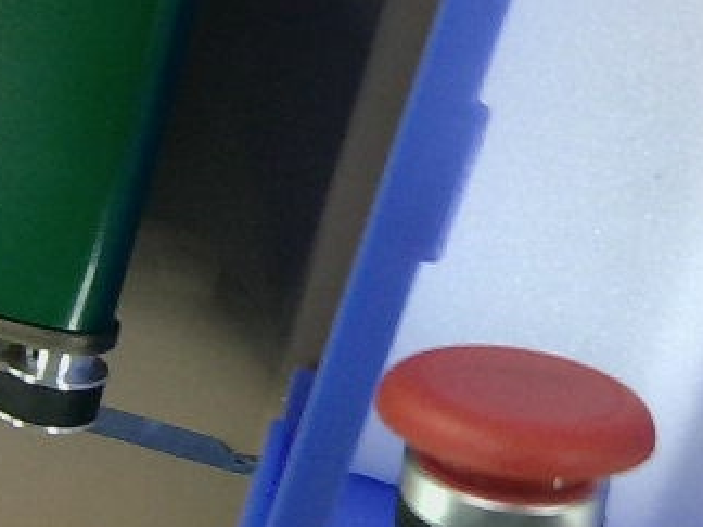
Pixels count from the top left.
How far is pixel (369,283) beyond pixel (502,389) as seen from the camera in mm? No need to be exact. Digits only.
36
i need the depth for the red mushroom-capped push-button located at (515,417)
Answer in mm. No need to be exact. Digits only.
145
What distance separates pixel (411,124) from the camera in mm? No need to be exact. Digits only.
182
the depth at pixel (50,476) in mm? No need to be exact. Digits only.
344
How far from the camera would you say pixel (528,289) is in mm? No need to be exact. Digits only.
301
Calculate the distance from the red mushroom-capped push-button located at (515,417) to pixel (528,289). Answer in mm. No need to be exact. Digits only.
159
